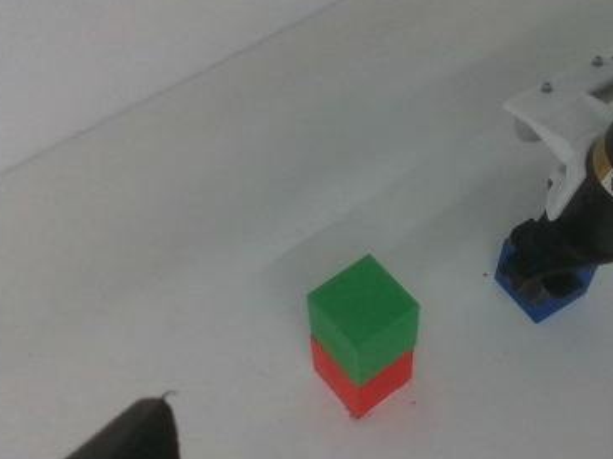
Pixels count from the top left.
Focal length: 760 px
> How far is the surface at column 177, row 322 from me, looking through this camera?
584 millimetres
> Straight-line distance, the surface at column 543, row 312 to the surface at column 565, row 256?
65 millimetres
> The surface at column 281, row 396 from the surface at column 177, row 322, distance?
104 millimetres
